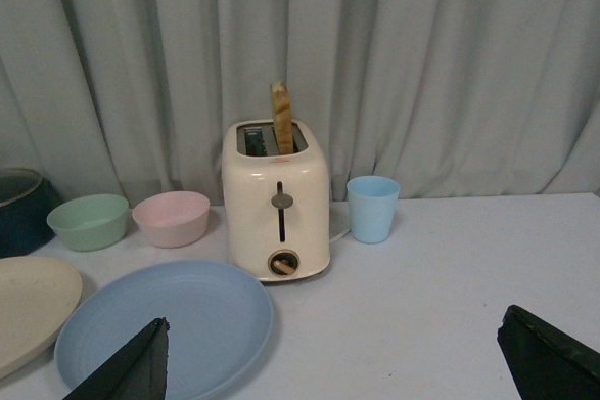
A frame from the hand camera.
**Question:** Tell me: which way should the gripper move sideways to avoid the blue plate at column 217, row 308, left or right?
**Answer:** right

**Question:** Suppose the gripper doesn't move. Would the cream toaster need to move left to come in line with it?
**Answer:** nope

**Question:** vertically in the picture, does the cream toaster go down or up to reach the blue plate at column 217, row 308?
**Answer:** down

